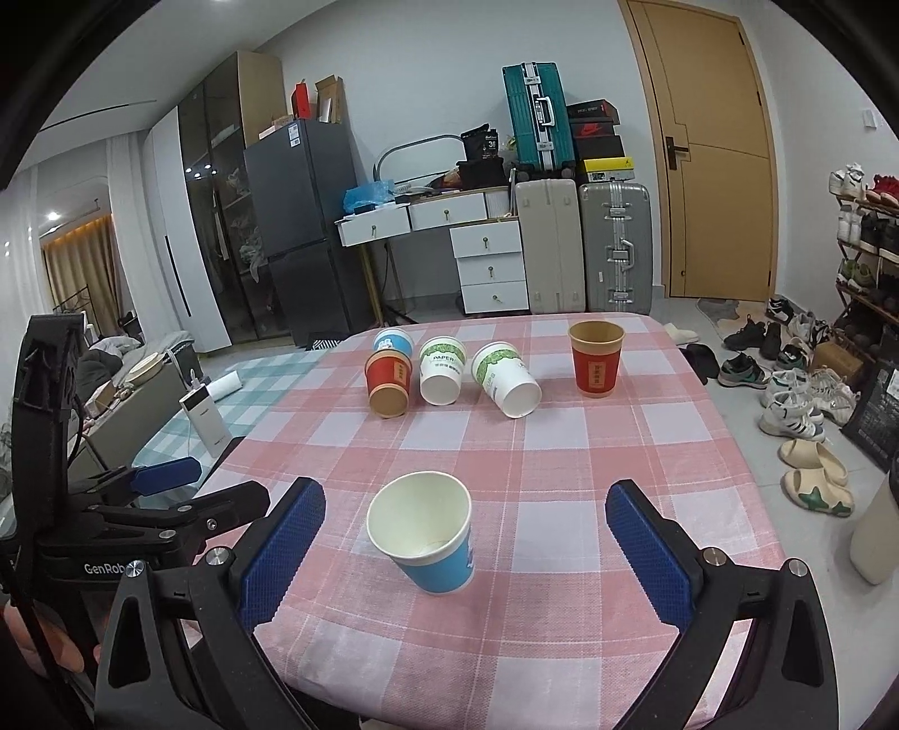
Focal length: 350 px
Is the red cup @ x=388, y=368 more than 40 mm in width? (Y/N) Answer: Y
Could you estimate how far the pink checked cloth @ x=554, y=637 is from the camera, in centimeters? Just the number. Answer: 20.8
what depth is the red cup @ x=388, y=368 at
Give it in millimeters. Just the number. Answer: 474
